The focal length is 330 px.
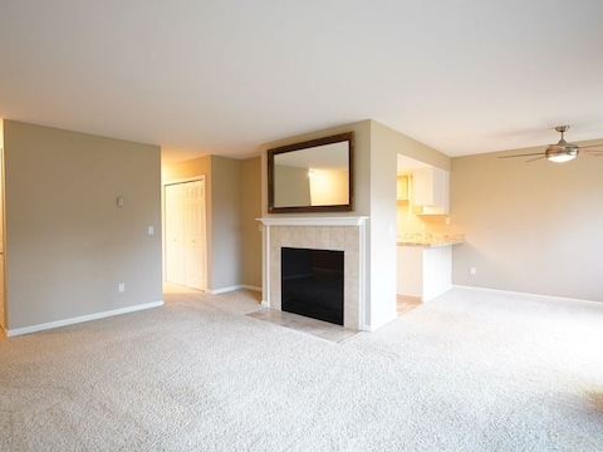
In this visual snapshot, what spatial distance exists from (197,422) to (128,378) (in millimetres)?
933

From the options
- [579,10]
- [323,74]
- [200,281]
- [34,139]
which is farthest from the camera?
[200,281]

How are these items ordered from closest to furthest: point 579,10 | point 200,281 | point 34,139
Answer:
point 579,10, point 34,139, point 200,281

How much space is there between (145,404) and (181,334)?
1.46 m

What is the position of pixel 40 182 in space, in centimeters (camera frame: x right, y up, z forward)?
(-314, 52, 373)

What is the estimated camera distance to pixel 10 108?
3.15m

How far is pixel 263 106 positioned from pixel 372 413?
289 centimetres

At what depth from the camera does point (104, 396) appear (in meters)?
2.36

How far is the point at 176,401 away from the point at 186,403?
9cm

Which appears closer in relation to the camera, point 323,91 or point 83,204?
point 323,91

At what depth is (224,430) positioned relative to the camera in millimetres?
2043

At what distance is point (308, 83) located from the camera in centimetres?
288

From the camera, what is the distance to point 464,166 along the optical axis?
645cm

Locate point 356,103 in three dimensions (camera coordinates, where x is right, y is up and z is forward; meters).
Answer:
(0.54, 1.25, 3.42)

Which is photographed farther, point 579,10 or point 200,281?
point 200,281

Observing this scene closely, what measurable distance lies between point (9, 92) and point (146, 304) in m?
3.12

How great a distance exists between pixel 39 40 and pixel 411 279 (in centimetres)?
540

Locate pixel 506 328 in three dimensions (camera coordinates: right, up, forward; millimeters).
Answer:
(2456, -1236, 4226)

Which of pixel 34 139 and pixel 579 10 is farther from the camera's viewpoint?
pixel 34 139

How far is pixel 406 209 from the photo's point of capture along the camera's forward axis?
22.5 feet

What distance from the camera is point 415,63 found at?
2.58 metres

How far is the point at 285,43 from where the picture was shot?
2.20 m

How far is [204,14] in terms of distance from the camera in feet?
6.05
